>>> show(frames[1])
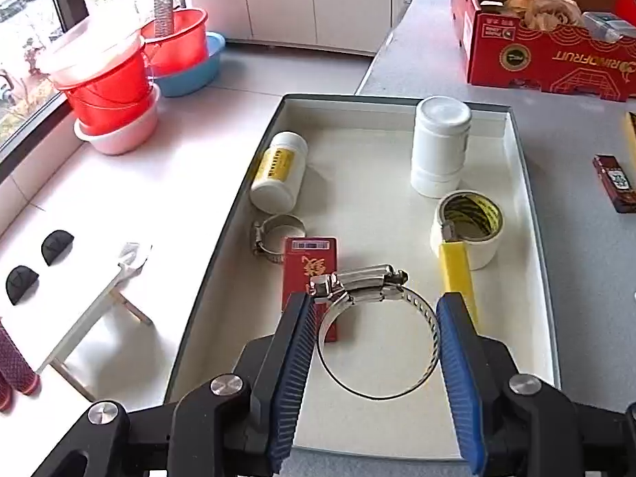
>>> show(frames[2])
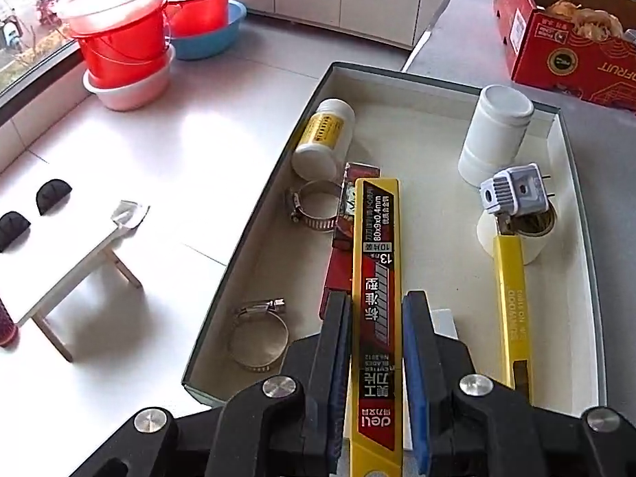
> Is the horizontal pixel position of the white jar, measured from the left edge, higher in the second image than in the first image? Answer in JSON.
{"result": "no"}
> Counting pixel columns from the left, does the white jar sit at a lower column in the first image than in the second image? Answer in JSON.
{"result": "no"}
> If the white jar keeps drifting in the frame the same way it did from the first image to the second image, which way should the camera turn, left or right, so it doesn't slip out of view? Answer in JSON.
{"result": "left"}
